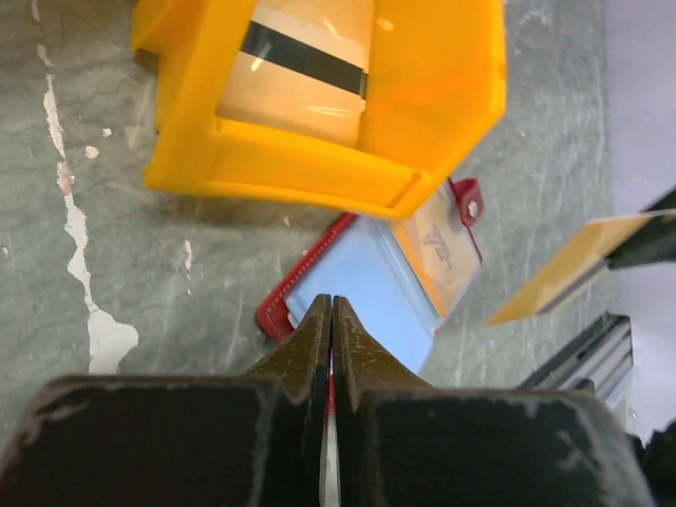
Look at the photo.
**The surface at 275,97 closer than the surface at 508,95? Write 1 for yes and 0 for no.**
1

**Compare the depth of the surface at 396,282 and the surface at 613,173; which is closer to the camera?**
The surface at 396,282 sits closer.

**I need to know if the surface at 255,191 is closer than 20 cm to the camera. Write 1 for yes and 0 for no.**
1

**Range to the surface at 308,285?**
18.7 cm, roughly.

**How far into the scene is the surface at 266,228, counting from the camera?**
Somewhere near 18.3 cm.

